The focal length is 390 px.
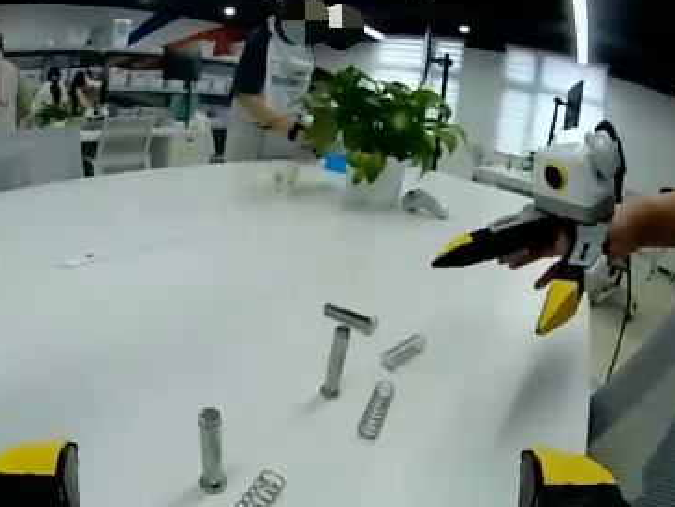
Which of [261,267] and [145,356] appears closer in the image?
[145,356]

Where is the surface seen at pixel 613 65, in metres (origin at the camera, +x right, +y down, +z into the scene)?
(3.367, -2.286, 3.444)

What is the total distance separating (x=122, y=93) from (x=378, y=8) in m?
3.435

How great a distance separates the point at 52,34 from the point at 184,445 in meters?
5.195

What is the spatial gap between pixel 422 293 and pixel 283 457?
320 millimetres

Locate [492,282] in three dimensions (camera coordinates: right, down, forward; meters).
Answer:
(0.240, 0.042, 0.569)

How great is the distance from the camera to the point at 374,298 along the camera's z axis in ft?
1.498

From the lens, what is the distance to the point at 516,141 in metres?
4.295

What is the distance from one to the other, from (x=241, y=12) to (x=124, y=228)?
18.102 feet

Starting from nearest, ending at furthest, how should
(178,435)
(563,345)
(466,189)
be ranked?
(178,435) < (563,345) < (466,189)

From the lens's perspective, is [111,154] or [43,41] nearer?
[111,154]

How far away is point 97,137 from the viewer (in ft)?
7.898

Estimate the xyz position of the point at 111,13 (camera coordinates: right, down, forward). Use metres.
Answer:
(-2.768, -3.097, 3.651)

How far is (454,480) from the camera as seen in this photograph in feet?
0.709

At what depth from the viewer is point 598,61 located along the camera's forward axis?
11.549 feet

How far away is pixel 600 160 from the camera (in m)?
0.267

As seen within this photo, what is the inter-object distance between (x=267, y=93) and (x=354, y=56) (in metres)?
4.466

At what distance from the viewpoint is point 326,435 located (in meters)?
0.245

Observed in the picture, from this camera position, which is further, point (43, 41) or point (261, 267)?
point (43, 41)

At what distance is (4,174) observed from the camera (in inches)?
31.31

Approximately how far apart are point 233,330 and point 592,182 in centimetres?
35.0

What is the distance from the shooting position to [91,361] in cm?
26.5

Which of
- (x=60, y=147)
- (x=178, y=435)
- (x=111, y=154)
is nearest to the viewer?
(x=178, y=435)
